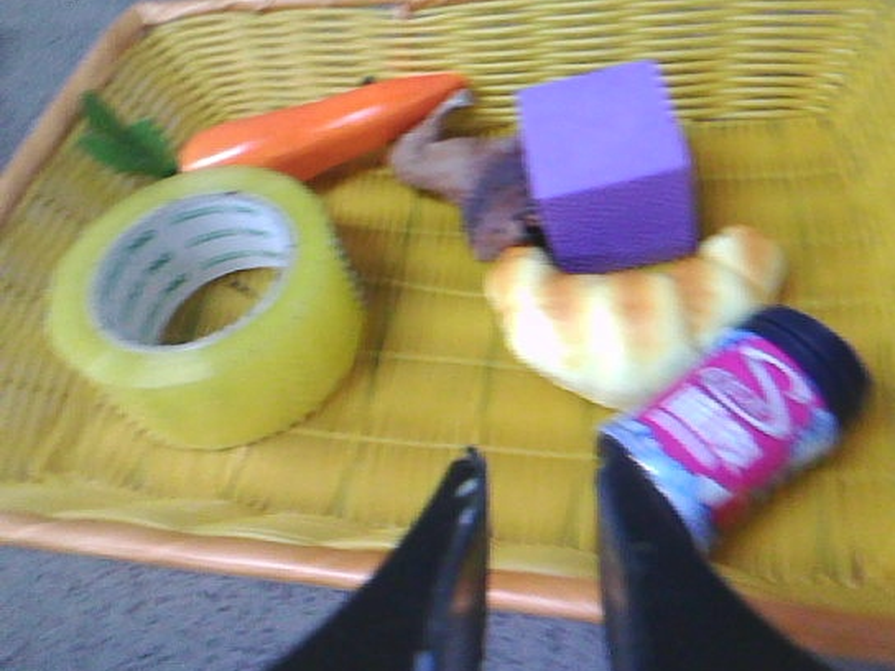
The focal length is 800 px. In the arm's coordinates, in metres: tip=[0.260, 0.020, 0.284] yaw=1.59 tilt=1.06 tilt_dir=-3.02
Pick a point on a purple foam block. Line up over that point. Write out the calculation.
Purple foam block: at (607, 165)
Where the gripper would land: (537, 514)
Error right in the picture ≈ 0.014 m
Error up in the picture ≈ 0.181 m
Picture right, in the arm's axes = (cos(yaw), sin(yaw)) = (cos(1.59), sin(1.59)) = (-0.019, 1.000)
Picture up, in the arm's axes = (-sin(yaw), cos(yaw)) = (-1.000, -0.019)
Move = error right × picture right + error up × picture up = 0.014 × (-0.019, 1.000) + 0.181 × (-1.000, -0.019) = (-0.181, 0.011) m
Goal = tip + move = (0.260, 0.020) + (-0.181, 0.011) = (0.079, 0.031) m
Distance to move = √((-0.181)² + 0.011²) = 0.181 m
Lined up to begin with (within 0.02 m)? 0.181 ≥ 0.02, so no
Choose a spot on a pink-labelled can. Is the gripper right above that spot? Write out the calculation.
Pink-labelled can: at (741, 420)
Where the gripper would land: (537, 514)
Error right in the picture ≈ 0.044 m
Error up in the picture ≈ 0.075 m
Picture right, in the arm's axes = (cos(yaw), sin(yaw)) = (cos(1.59), sin(1.59)) = (-0.019, 1.000)
Picture up, in the arm's axes = (-sin(yaw), cos(yaw)) = (-1.000, -0.019)
Move = error right × picture right + error up × picture up = 0.044 × (-0.019, 1.000) + 0.075 × (-1.000, -0.019) = (-0.076, 0.043) m
Goal = tip + move = (0.260, 0.020) + (-0.076, 0.043) = (0.184, 0.063) m
Distance to move = √((-0.076)² + 0.043²) = 0.087 m
Lined up (within 0.02 m)? 0.087 ≥ 0.02, so no
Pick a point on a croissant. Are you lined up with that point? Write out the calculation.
Croissant: at (634, 314)
Where the gripper would land: (537, 514)
Error right in the picture ≈ 0.016 m
Error up in the picture ≈ 0.125 m
Picture right, in the arm's axes = (cos(yaw), sin(yaw)) = (cos(1.59), sin(1.59)) = (-0.019, 1.000)
Picture up, in the arm's axes = (-sin(yaw), cos(yaw)) = (-1.000, -0.019)
Move = error right × picture right + error up × picture up = 0.016 × (-0.019, 1.000) + 0.125 × (-1.000, -0.019) = (-0.125, 0.014) m
Goal = tip + move = (0.260, 0.020) + (-0.125, 0.014) = (0.135, 0.034) m
Distance to move = √((-0.125)² + 0.014²) = 0.126 m
Lined up (within 0.02 m)? 0.126 ≥ 0.02, so no
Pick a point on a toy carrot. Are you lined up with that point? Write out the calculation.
Toy carrot: at (321, 122)
Where the gripper would land: (537, 514)
Error right in the picture ≈ -0.118 m
Error up in the picture ≈ 0.259 m
Picture right, in the arm's axes = (cos(yaw), sin(yaw)) = (cos(1.59), sin(1.59)) = (-0.019, 1.000)
Picture up, in the arm's axes = (-sin(yaw), cos(yaw)) = (-1.000, -0.019)
Move = error right × picture right + error up × picture up = -0.118 × (-0.019, 1.000) + 0.259 × (-1.000, -0.019) = (-0.257, -0.123) m
Goal = tip + move = (0.260, 0.020) + (-0.257, -0.123) = (0.003, -0.103) m
Distance to move = √((-0.257)² + (-0.123)²) = 0.285 m
Lined up (within 0.02 m)? 0.285 ≥ 0.02, so no
